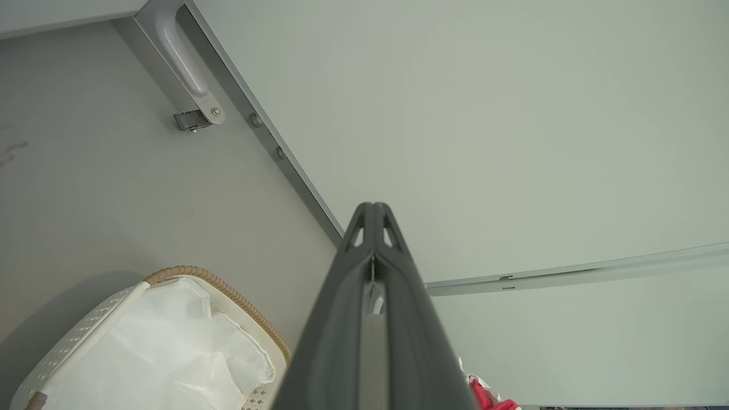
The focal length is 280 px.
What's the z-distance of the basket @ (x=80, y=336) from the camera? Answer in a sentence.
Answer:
The basket @ (x=80, y=336) sits 0.245 m from the camera.
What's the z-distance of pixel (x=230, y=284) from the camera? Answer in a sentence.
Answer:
Pixel (x=230, y=284) sits 0.541 m from the camera.
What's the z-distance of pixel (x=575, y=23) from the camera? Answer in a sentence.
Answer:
Pixel (x=575, y=23) sits 0.415 m from the camera.
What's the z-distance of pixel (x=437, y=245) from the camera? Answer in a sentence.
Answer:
Pixel (x=437, y=245) sits 0.784 m from the camera.
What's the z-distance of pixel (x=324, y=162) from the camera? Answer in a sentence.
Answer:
Pixel (x=324, y=162) sits 0.680 m from the camera.
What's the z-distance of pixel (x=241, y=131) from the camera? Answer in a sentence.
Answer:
Pixel (x=241, y=131) sits 0.660 m from the camera.
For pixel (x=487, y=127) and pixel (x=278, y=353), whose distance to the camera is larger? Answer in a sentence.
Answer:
Between pixel (x=278, y=353) and pixel (x=487, y=127), the one that lies farther from the camera is pixel (x=487, y=127).
